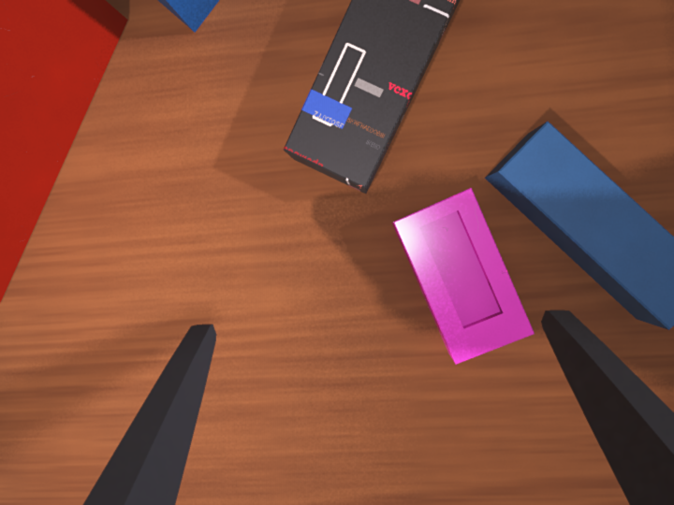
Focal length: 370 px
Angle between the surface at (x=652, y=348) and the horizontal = 0 degrees
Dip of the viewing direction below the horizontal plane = 84 degrees
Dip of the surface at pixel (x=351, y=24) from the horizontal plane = 0 degrees
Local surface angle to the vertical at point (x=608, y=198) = 90 degrees
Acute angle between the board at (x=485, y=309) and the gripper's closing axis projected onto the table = 69 degrees
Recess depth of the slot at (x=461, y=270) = 0.004 metres
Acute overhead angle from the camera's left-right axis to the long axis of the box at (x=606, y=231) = 43 degrees
